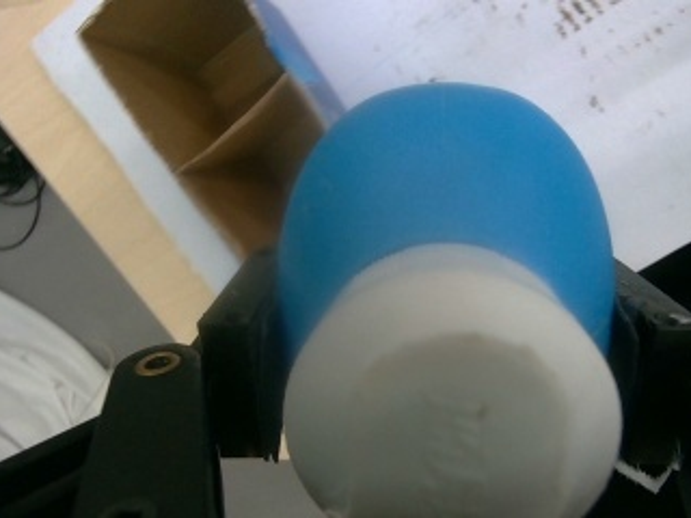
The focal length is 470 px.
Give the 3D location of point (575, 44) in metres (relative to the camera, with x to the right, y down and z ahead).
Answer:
(0.201, -0.187, 0.391)

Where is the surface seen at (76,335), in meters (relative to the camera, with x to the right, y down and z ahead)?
(-0.737, 0.212, 1.349)

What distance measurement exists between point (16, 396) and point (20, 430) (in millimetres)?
93

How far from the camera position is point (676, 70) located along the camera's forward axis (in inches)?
15.08

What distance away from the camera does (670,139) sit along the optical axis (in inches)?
15.67

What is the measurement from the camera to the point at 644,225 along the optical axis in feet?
1.382

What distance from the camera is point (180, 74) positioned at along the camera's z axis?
1.347 feet

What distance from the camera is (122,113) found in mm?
484

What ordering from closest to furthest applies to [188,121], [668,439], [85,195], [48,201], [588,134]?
[668,439], [188,121], [588,134], [85,195], [48,201]

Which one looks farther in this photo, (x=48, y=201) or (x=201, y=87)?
(x=48, y=201)

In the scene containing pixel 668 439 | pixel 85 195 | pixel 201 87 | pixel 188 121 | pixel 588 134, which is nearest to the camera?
pixel 668 439

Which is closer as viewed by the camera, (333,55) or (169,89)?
(169,89)

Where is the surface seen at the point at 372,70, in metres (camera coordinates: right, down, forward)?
(0.025, -0.172, 0.425)

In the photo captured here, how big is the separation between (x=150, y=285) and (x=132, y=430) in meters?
0.509

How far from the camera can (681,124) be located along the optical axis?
0.393 metres

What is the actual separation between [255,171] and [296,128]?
0.058 m

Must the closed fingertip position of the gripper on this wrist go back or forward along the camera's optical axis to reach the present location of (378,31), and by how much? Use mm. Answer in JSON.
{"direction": "forward", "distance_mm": 303}

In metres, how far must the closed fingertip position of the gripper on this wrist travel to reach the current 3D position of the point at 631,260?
0.411

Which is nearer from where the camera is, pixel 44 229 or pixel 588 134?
pixel 588 134

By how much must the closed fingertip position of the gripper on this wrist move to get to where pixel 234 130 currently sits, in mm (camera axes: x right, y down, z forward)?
(-85, -85, 178)

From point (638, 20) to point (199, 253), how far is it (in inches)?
18.35

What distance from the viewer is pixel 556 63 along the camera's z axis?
398mm

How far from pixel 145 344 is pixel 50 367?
252 mm

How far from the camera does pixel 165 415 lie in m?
0.066

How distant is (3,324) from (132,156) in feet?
3.666

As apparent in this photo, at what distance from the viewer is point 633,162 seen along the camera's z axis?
408 millimetres

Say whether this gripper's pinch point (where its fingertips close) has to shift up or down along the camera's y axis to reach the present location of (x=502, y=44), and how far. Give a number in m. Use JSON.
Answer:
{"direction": "up", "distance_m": 0.197}
